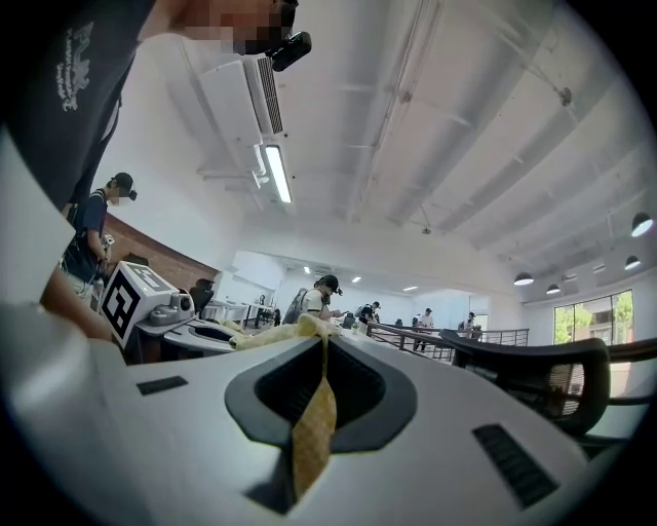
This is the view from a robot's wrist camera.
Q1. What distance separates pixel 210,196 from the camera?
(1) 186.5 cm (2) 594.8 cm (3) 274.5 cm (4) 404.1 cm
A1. 3

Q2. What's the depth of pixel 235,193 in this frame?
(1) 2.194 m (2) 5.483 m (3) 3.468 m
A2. 3

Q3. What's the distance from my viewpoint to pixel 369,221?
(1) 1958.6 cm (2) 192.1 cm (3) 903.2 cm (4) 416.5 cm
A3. 4

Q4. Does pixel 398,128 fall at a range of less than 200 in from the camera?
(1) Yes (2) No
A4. 1

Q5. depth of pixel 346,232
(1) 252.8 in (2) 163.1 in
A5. 2

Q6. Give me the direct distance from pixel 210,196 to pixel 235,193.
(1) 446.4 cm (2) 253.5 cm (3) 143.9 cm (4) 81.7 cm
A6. 4

